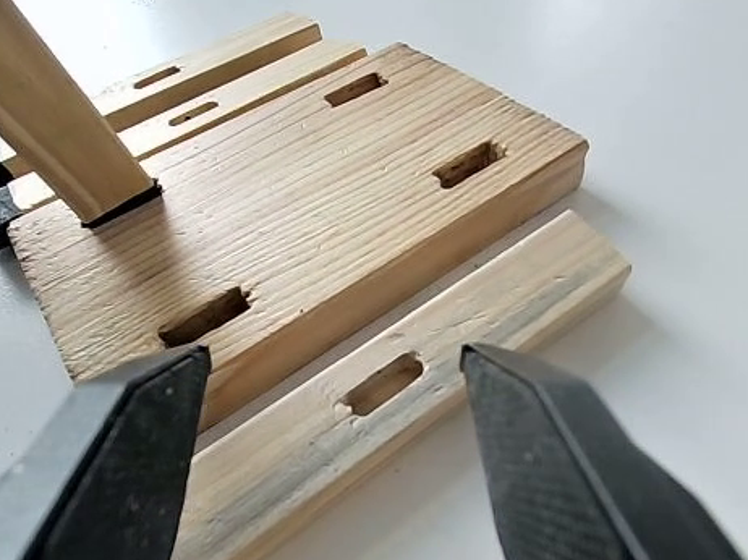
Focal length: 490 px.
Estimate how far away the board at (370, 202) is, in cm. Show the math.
True size ≈ 20.7 cm
Endpoints: (59, 347), (549, 120)
Apparent size = sqrt((549 - 59)^2 + (347 - 120)^2) = 540 px
Distance from the camera = focal length * true size / apparent size = 490 * 20.7 / 540 = 18.8 cm
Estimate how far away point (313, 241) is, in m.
0.181
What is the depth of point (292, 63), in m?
0.267
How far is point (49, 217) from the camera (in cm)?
20.8
